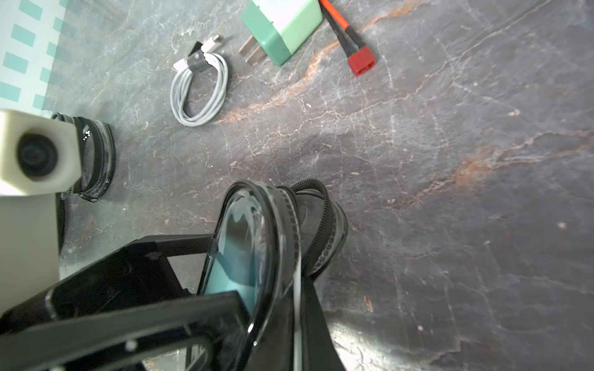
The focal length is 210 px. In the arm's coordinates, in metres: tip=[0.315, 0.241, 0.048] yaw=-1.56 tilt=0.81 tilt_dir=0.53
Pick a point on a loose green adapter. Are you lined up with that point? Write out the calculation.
Loose green adapter: at (282, 26)
Where the gripper would land, going straight down: (320, 281)
Offset right in the image ≈ -0.011 m
Offset up in the image ≈ 0.150 m
Image right, in the arm's axes = (cos(yaw), sin(yaw)) = (cos(-1.56), sin(-1.56)) = (0.011, -1.000)
Image up, in the arm's axes = (-sin(yaw), cos(yaw)) = (1.000, 0.011)
Move = offset right · image right + offset up · image up = -0.011 · (0.011, -1.000) + 0.150 · (1.000, 0.011) = (0.150, 0.013) m
New position = tip + move = (0.315, 0.241) + (0.150, 0.013) = (0.465, 0.254) m
Length of the move = √(0.150² + 0.013²) = 0.151 m
Lined up (within 0.02 m)? 0.151 ≥ 0.02, so no
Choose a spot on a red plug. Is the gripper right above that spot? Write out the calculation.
Red plug: at (362, 61)
Where the gripper would land, going straight down: (320, 281)
Offset right in the image ≈ 0.034 m
Offset up in the image ≈ 0.123 m
Image right, in the arm's axes = (cos(yaw), sin(yaw)) = (cos(-1.56), sin(-1.56)) = (0.011, -1.000)
Image up, in the arm's axes = (-sin(yaw), cos(yaw)) = (1.000, 0.011)
Move = offset right · image right + offset up · image up = 0.034 · (0.011, -1.000) + 0.123 · (1.000, 0.011) = (0.123, -0.033) m
New position = tip + move = (0.315, 0.241) + (0.123, -0.033) = (0.438, 0.208) m
Length of the move = √(0.123² + (-0.033)²) = 0.127 m
Lined up (within 0.02 m)? 0.127 ≥ 0.02, so no
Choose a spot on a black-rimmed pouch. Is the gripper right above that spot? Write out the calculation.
Black-rimmed pouch: at (96, 161)
Where the gripper would land, going straight down: (320, 281)
Offset right in the image ≈ -0.260 m
Offset up in the image ≈ 0.098 m
Image right, in the arm's axes = (cos(yaw), sin(yaw)) = (cos(-1.56), sin(-1.56)) = (0.011, -1.000)
Image up, in the arm's axes = (-sin(yaw), cos(yaw)) = (1.000, 0.011)
Move = offset right · image right + offset up · image up = -0.260 · (0.011, -1.000) + 0.098 · (1.000, 0.011) = (0.095, 0.261) m
New position = tip + move = (0.315, 0.241) + (0.095, 0.261) = (0.410, 0.502) m
Length of the move = √(0.095² + 0.261²) = 0.278 m
Lined up (within 0.02 m)? 0.278 ≥ 0.02, so no
